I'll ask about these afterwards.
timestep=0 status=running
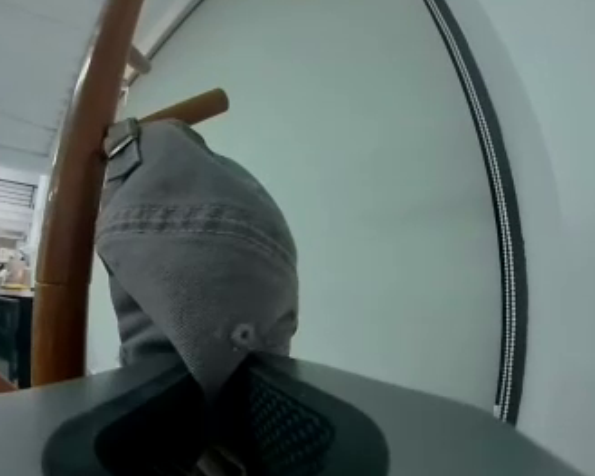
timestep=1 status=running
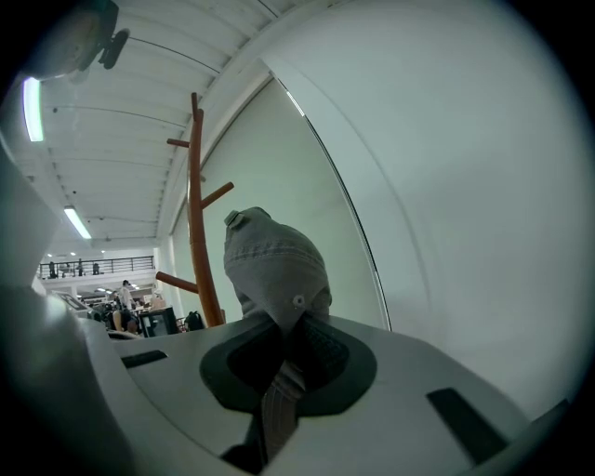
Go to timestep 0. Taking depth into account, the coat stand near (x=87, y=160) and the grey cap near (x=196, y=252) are ten centimetres apart.
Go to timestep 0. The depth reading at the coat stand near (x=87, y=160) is thirteen centimetres.
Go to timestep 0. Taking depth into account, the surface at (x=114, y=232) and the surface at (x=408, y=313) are forty-nine centimetres apart.
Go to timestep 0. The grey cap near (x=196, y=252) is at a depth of ten centimetres.
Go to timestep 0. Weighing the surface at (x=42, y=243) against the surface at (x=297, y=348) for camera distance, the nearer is the surface at (x=42, y=243).
